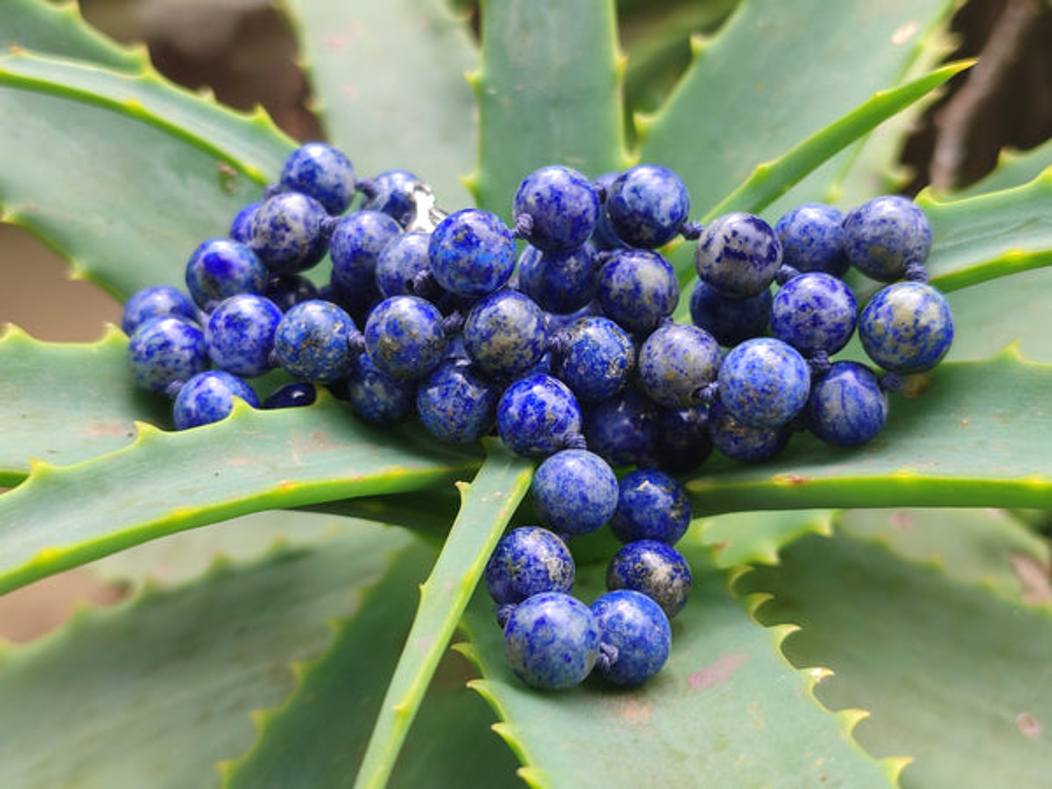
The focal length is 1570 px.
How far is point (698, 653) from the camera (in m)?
0.170
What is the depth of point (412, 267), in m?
0.180
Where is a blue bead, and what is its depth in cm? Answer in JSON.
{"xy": [632, 637], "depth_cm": 16.3}
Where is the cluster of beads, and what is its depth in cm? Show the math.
Location: (551, 353)
Endpoints: (130, 311), (930, 367)
Size in the image = √((930 - 130)² + (367 - 311)²) = 802 px
True size ≈ 9.1 cm
Depth = focal length · true size / size in the image = 1570 · 9.1 / 802 = 17.8 cm
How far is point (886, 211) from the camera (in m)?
0.178
